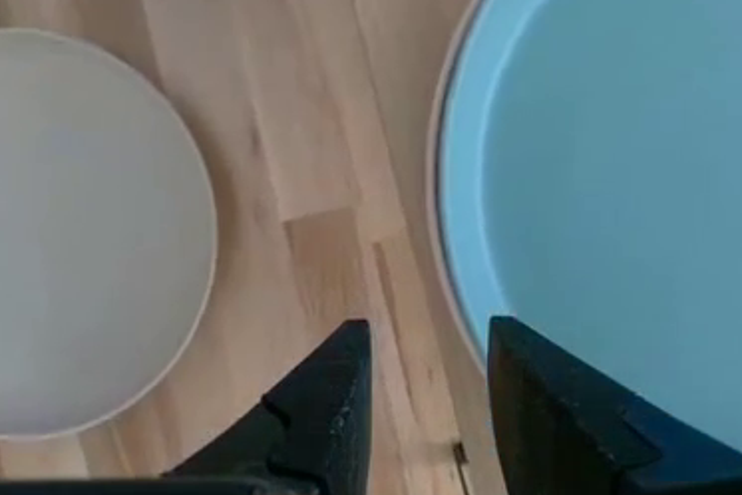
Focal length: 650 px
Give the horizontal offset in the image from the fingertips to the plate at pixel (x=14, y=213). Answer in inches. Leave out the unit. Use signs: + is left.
7.7
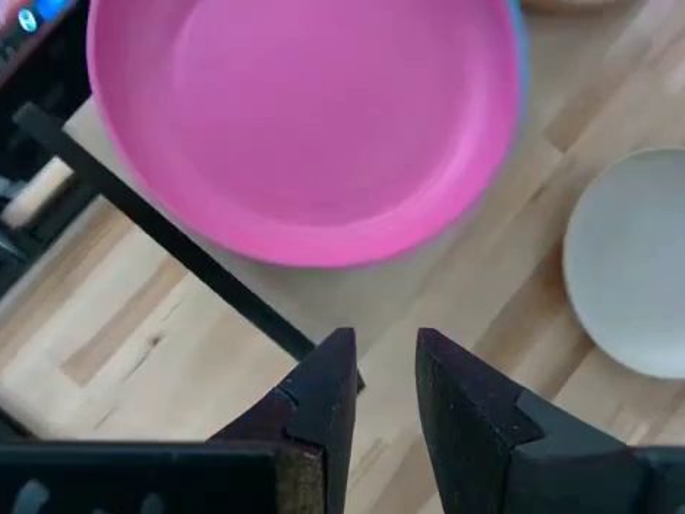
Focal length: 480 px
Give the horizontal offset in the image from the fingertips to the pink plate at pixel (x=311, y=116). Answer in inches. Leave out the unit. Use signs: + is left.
1.1
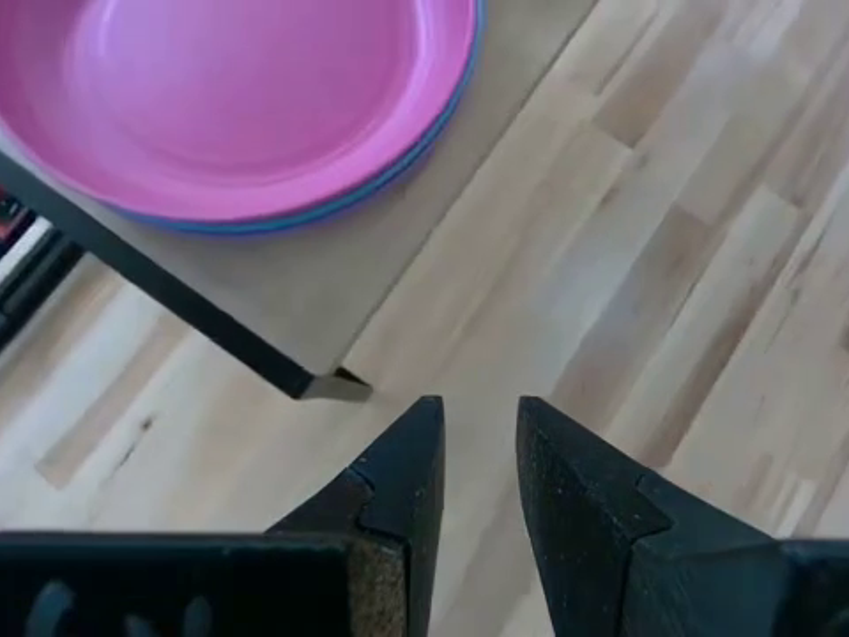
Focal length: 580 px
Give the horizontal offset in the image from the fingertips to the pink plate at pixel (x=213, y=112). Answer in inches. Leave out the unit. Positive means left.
4.0
